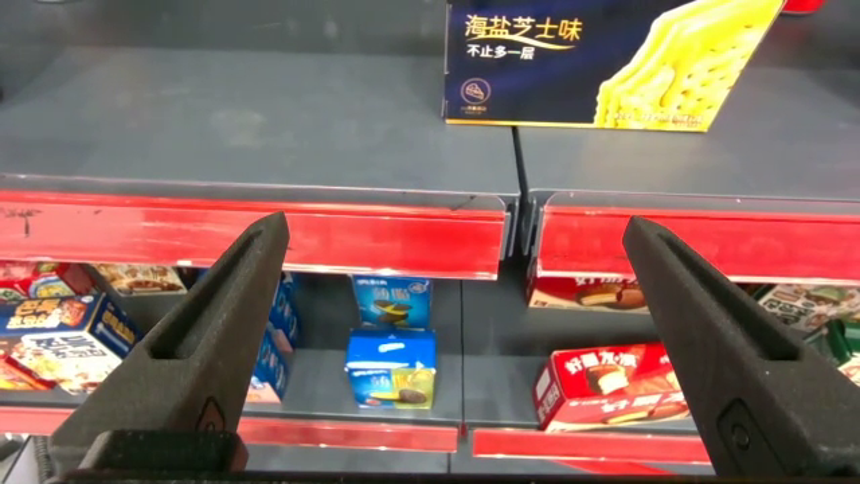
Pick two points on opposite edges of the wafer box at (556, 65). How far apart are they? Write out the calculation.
Real size ~ 15.8 cm
Edge pixels: (446, 65), (745, 65)
Size in pixels = 745 - 446 = 299 px
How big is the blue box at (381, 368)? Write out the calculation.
Real size ~ 9.6 cm
Edge pixels: (345, 368), (434, 370)
Size in pixels = sqrt((434 - 345)**2 + (370 - 368)**2) = 89 px
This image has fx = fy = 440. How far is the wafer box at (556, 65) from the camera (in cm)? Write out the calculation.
Depth = focal length * real size / size in pixels = 440 * 15.8 / 299 = 23.3 cm
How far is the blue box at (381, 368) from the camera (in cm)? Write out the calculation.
Depth = focal length * real size / size in pixels = 440 * 9.6 / 89 = 47.5 cm
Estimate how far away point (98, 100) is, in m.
0.283
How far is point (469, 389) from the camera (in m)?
0.575
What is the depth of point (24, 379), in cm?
52.7
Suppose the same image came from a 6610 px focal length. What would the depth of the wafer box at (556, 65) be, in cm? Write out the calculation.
Depth = focal length * real size / size in pixels = 6610 * 15.8 / 299 = 349.3 cm
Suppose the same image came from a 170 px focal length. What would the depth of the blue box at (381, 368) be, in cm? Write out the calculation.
Depth = focal length * real size / size in pixels = 170 * 9.6 / 89 = 18.3 cm
